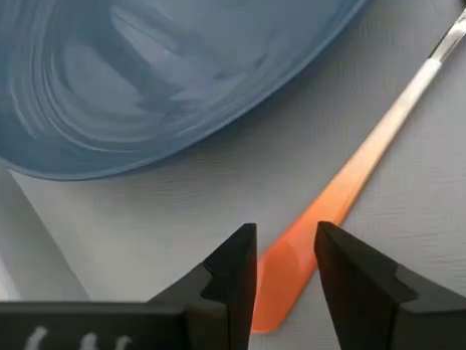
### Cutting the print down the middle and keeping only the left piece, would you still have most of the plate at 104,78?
yes

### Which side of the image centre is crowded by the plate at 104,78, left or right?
left

